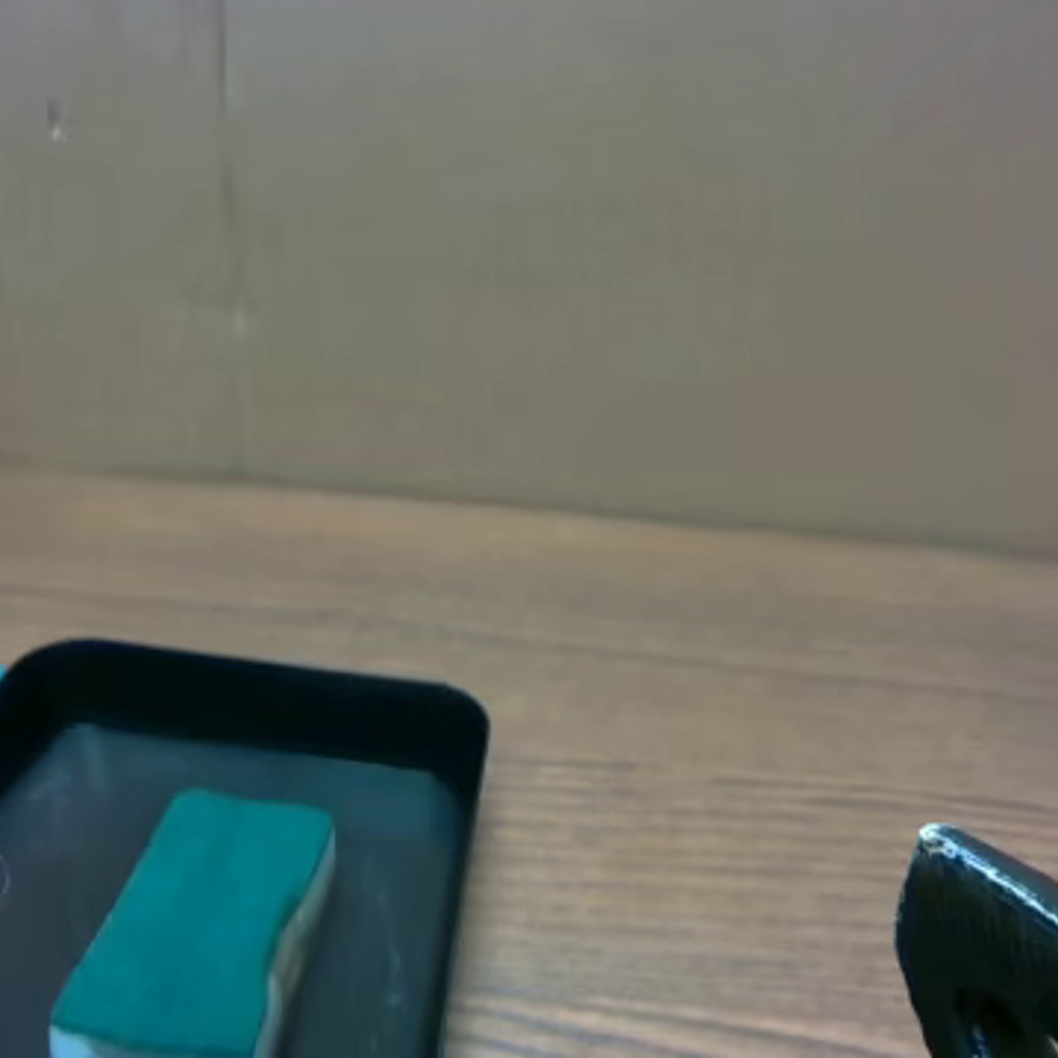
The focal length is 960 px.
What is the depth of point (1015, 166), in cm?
49.3
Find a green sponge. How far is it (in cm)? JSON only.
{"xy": [183, 983], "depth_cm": 25.7}
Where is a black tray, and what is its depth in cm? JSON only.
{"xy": [110, 724], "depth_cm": 39.6}
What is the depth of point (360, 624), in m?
0.49
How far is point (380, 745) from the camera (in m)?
0.38
